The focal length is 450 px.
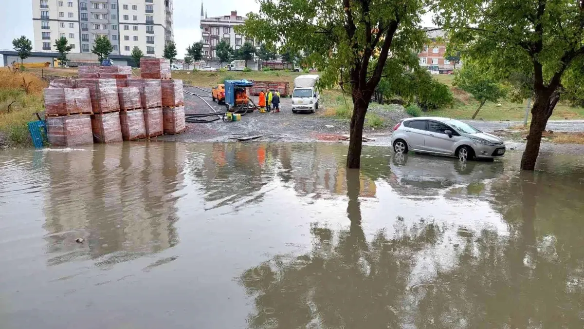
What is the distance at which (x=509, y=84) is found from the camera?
26047mm

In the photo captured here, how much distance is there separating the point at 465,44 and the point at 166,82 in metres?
13.9

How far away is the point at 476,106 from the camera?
50.9 meters

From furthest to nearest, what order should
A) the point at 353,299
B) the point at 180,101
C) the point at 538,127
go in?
the point at 180,101 > the point at 538,127 > the point at 353,299

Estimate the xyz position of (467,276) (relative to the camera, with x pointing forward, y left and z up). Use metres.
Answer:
(5.02, -1.95, -1.24)

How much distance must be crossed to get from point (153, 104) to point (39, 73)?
1363 inches

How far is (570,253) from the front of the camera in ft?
19.2

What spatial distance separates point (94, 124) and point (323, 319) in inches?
651

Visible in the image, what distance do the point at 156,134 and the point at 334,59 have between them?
1256cm

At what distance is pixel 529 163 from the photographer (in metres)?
12.9

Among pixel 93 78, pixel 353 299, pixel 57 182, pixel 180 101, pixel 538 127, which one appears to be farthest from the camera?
pixel 180 101

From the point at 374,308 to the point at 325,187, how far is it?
19.4 feet

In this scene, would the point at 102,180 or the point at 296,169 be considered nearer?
the point at 102,180

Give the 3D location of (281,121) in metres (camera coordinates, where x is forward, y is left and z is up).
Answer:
(27.39, 0.67, 2.63)

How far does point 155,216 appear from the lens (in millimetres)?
7289

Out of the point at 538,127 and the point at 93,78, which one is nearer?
the point at 538,127

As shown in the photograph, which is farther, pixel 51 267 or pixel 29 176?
pixel 29 176

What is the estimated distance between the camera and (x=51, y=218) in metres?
7.05

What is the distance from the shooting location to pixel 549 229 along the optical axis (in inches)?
276

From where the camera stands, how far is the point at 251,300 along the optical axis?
14.2 ft

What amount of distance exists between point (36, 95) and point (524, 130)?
2861cm

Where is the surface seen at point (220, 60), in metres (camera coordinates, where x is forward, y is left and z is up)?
(76.81, 12.16, 17.68)

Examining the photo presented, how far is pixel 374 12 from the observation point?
33.5ft
